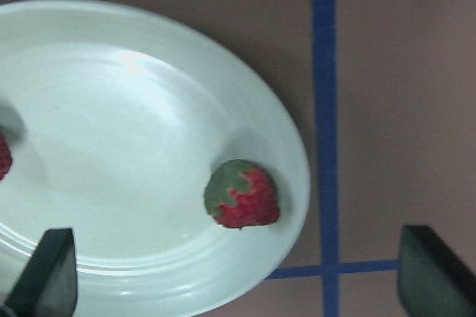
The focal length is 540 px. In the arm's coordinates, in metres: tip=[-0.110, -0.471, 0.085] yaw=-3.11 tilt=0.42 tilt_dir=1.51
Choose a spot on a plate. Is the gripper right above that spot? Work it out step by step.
Plate: at (120, 107)
Spot straight below the gripper: (235, 99)
Error right in the image ≈ -0.049 m
Error up in the image ≈ -0.010 m
Image right, in the arm's axes = (cos(yaw), sin(yaw)) = (cos(-3.11), sin(-3.11)) = (-1.000, -0.032)
Image up, in the arm's axes = (-sin(yaw), cos(yaw)) = (0.032, -1.000)
Move = error right · image right + error up · image up = -0.049 · (-1.000, -0.032) + (-0.010) · (0.032, -1.000) = (0.049, 0.012) m
Goal = tip + move = (-0.110, -0.471) + (0.049, 0.012) = (-0.061, -0.459) m
Length of the move = √(0.049² + 0.012²) = 0.050 m
Lined up (within 0.02 m)? 0.050 ≥ 0.02, so no
